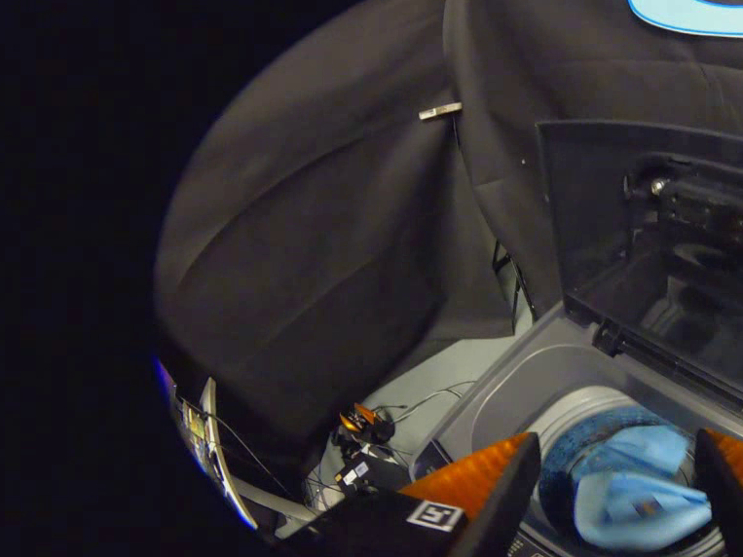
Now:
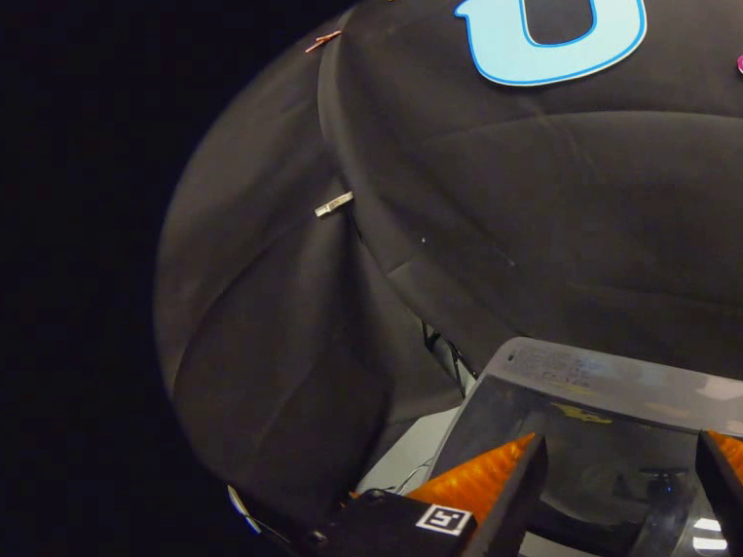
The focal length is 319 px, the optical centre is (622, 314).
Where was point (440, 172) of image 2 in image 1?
[565, 95]
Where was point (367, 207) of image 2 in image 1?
[473, 120]
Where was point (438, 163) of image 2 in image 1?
[566, 85]
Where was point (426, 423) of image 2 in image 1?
[465, 347]
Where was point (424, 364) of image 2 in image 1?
[484, 285]
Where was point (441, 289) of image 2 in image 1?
[528, 215]
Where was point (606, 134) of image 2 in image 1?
out of view
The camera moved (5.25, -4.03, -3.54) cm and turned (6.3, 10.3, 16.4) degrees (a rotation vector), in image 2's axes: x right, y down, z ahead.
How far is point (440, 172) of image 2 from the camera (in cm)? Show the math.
In image 1: (565, 95)
Lens distortion: too large to triangulate
Depth: about 52.6 cm
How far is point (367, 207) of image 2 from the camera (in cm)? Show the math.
In image 1: (473, 120)
Lens distortion: too large to triangulate
Depth: about 61.4 cm
